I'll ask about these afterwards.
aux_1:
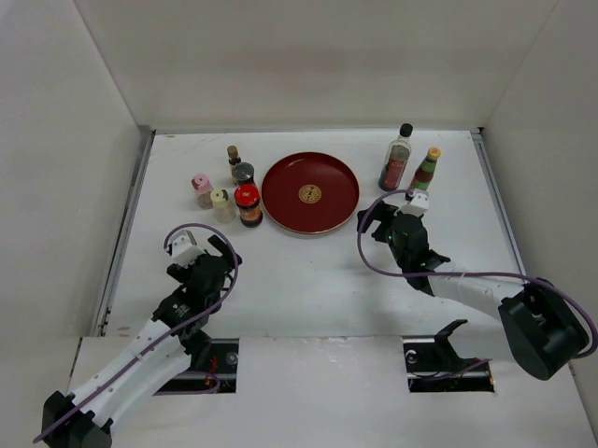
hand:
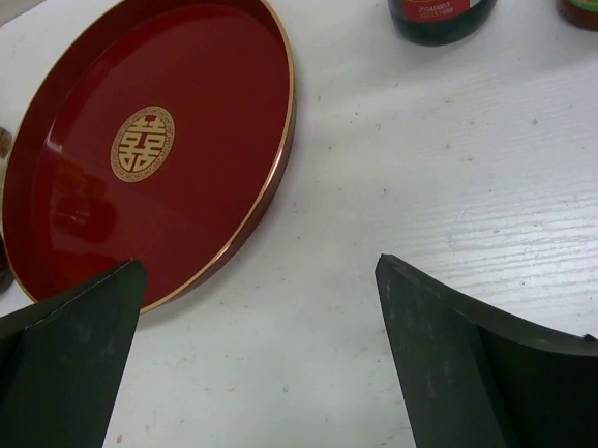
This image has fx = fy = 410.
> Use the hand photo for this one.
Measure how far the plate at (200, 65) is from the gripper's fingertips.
The gap is 24.8 centimeters.
